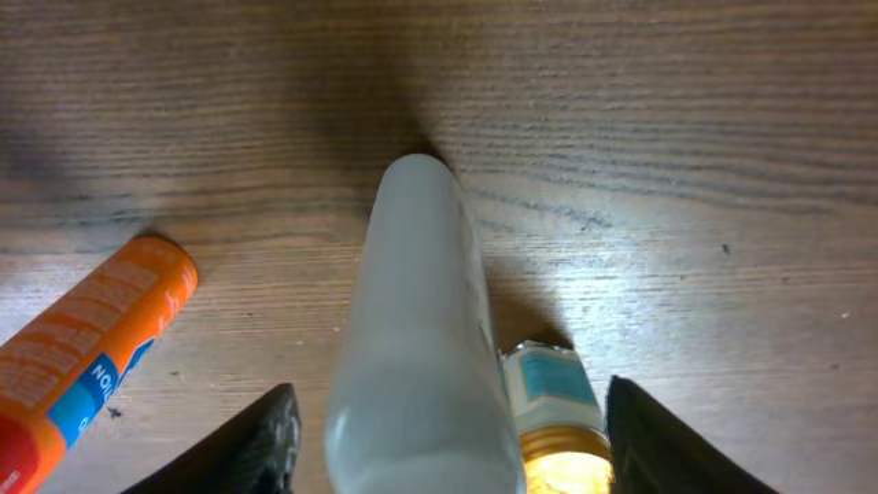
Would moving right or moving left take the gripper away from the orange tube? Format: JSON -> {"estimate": "right"}
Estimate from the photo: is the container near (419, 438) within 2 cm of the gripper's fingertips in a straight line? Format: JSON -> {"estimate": false}
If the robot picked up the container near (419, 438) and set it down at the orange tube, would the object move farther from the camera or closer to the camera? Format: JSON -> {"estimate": "farther"}
